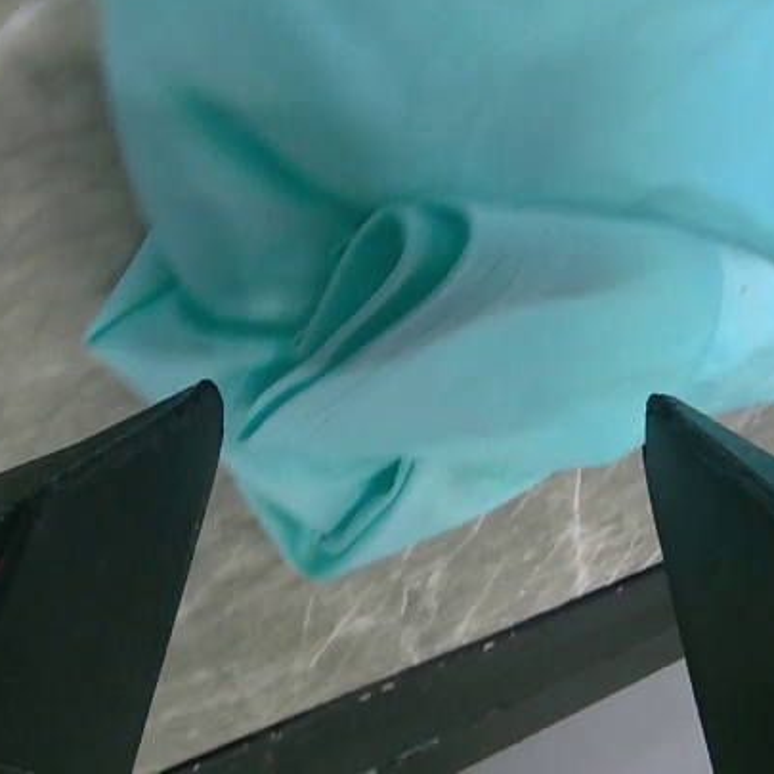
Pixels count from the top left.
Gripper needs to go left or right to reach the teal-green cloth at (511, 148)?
right
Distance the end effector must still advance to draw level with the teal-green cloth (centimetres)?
8.7
